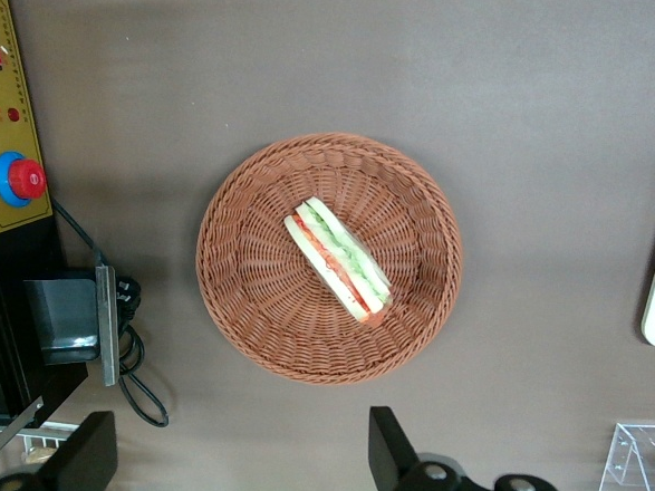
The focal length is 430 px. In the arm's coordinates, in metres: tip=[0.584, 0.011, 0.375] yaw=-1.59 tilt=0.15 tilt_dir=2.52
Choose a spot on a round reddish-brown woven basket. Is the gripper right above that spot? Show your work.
Round reddish-brown woven basket: pixel (269, 302)
Where the gripper would land: (312, 235)
Error right in the image ≈ -0.055 m
Error up in the image ≈ -0.097 m
Image right, in the arm's axes = (cos(yaw), sin(yaw)) = (cos(-1.59), sin(-1.59)) = (-0.019, -1.000)
Image up, in the arm's axes = (-sin(yaw), cos(yaw)) = (1.000, -0.019)
Move = error right × image right + error up × image up = -0.055 × (-0.019, -1.000) + (-0.097) × (1.000, -0.019) = (-0.096, 0.057) m
Goal = tip + move = (0.584, 0.011) + (-0.096, 0.057) = (0.488, 0.068) m
Length of the move = √((-0.096)² + 0.057²) = 0.112 m
Lined up (within 0.02 m)? 0.112 ≥ 0.02, so no
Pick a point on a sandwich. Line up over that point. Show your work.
Sandwich: pixel (340, 260)
Where the gripper would land: (312, 235)
Error right in the image ≈ 0.030 m
Error up in the image ≈ -0.019 m
Image right, in the arm's axes = (cos(yaw), sin(yaw)) = (cos(-1.59), sin(-1.59)) = (-0.019, -1.000)
Image up, in the arm's axes = (-sin(yaw), cos(yaw)) = (1.000, -0.019)
Move = error right × image right + error up × image up = 0.030 × (-0.019, -1.000) + (-0.019) × (1.000, -0.019) = (-0.020, -0.030) m
Goal = tip + move = (0.584, 0.011) + (-0.020, -0.030) = (0.564, -0.019) m
Length of the move = √((-0.020)² + (-0.030)²) = 0.036 m
Lined up before the move (within 0.02 m)? 0.036 ≥ 0.02, so no
